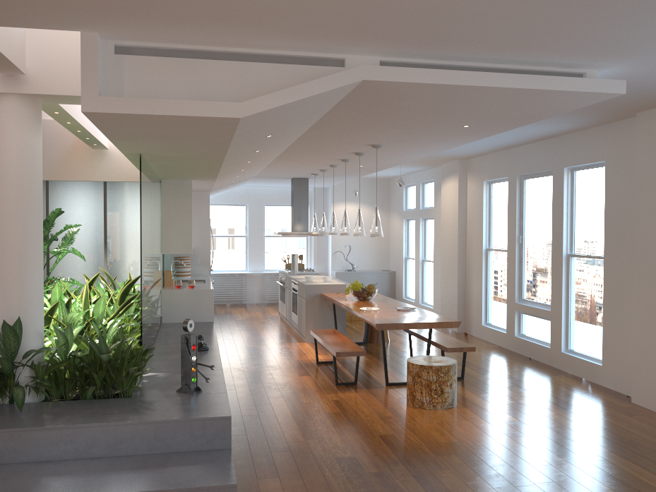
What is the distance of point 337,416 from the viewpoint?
5.43 m

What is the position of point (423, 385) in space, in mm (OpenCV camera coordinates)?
(857, 1252, 5631)

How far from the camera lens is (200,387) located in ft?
16.1

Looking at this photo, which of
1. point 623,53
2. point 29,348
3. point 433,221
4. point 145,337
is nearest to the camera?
point 623,53

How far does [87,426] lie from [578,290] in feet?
17.5

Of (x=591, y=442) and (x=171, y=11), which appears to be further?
(x=591, y=442)

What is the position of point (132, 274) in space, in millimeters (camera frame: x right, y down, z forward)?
(-2755, 398, 8821)

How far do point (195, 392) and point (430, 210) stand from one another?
288 inches

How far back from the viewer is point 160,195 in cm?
824

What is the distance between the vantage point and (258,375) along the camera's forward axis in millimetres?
6905

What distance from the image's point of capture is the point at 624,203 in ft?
20.2

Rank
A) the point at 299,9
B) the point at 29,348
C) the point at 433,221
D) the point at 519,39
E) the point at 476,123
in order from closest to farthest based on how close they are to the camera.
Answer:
the point at 299,9 → the point at 519,39 → the point at 29,348 → the point at 476,123 → the point at 433,221

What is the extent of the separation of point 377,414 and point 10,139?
11.9 feet

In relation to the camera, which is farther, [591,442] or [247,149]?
[247,149]

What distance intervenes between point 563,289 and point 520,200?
1517mm

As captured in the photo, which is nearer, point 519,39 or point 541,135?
point 519,39

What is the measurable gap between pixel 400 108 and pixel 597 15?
1724 mm

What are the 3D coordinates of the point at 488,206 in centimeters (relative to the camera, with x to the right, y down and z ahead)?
(236, -58, 921)

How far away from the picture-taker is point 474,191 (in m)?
9.51

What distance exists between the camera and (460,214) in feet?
32.1

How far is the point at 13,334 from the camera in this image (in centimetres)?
434

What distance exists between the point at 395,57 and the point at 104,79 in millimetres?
1766

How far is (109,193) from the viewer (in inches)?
344
